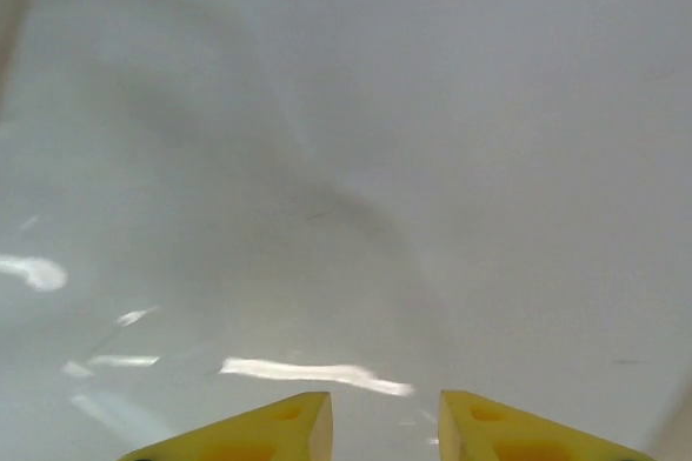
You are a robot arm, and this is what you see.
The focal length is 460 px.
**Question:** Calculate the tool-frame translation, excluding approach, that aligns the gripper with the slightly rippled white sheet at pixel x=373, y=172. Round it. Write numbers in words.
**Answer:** left by zero centimetres; up by four centimetres

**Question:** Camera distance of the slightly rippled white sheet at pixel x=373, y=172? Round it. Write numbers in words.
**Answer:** twelve centimetres

